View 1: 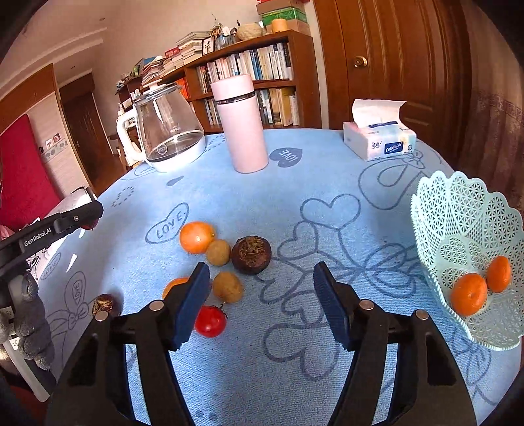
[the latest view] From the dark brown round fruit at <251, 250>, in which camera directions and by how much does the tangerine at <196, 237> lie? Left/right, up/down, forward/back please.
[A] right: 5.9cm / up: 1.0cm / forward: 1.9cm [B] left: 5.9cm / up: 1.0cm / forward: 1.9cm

[B]

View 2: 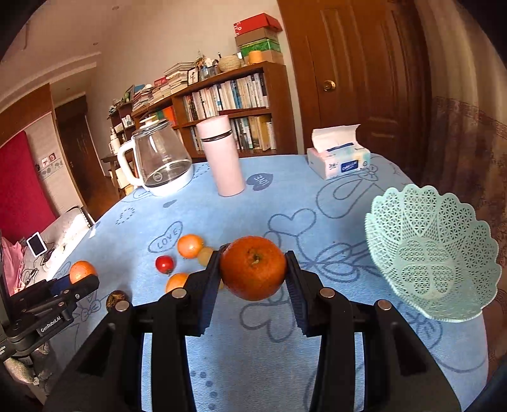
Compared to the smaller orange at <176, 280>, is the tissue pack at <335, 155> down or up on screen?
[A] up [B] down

[A]

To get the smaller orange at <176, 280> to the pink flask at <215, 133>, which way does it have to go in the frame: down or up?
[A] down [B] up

[B]

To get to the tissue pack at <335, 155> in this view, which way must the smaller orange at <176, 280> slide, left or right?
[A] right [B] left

[A]

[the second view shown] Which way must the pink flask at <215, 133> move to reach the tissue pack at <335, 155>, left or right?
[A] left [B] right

[B]

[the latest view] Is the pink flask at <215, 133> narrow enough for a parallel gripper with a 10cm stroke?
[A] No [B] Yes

[B]

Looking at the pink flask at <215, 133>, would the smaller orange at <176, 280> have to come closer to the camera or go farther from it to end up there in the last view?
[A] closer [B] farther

[B]

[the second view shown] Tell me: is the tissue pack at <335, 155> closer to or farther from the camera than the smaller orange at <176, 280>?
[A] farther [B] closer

[A]

